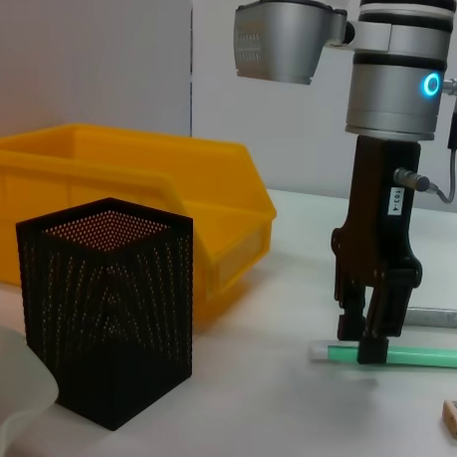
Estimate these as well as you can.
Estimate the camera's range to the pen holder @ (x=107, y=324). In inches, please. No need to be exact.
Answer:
13 in
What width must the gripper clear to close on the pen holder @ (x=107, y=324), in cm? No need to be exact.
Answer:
10 cm
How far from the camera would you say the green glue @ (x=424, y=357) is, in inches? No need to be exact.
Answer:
17 in
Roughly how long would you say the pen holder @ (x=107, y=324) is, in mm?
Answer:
140 mm
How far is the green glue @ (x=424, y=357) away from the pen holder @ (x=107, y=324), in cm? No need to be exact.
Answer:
22 cm
